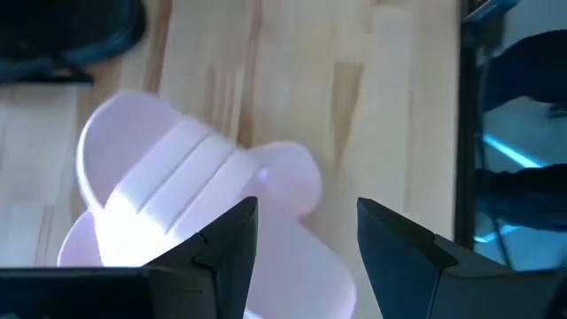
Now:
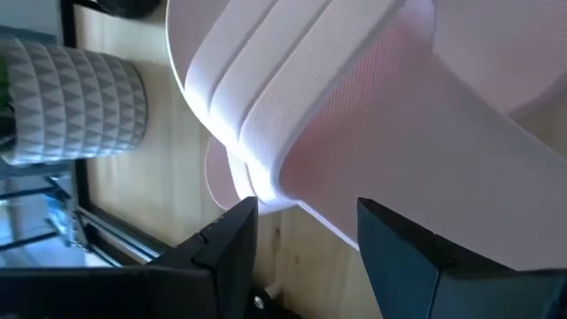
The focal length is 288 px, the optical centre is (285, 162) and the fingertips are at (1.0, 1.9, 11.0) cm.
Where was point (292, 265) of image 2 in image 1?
out of view
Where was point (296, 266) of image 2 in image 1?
out of view
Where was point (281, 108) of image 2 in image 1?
[201, 219]
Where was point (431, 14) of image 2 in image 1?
[266, 174]
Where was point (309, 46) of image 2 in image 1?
[215, 186]
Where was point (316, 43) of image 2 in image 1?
[219, 185]
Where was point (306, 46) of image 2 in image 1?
[213, 185]
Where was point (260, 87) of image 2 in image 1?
[184, 206]
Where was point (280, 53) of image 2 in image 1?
[196, 187]
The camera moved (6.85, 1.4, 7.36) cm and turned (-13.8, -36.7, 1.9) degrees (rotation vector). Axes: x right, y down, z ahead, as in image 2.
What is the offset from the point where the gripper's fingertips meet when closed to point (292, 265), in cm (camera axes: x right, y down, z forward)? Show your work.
Same point in image 1: out of view, so can't triangulate
Estimated depth: about 24.5 cm
Right of the camera = (x - centre x) * depth / focal length = (292 - 285) * 24.5 / 288 = 0.6 cm
Down from the camera = (y - centre y) * depth / focal length = (265 - 162) * 24.5 / 288 = 8.8 cm
From the fingertips = (right, down, depth) - fingertips = (0.6, 8.8, 24.5) - (1.0, 1.9, 11.0) = (-0.4, 6.9, 13.5) cm
Is that point where the fingertips would close? no
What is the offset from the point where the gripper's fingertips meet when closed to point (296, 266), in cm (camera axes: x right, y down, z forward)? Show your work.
Same point in image 1: out of view, so can't triangulate
Estimated depth: about 24.4 cm
Right of the camera = (x - centre x) * depth / focal length = (296 - 285) * 24.4 / 288 = 0.9 cm
Down from the camera = (y - centre y) * depth / focal length = (266 - 162) * 24.4 / 288 = 8.8 cm
From the fingertips = (right, down, depth) - fingertips = (0.9, 8.8, 24.4) - (1.0, 1.9, 11.0) = (-0.1, 6.9, 13.4) cm
Is that point where the fingertips would close? no
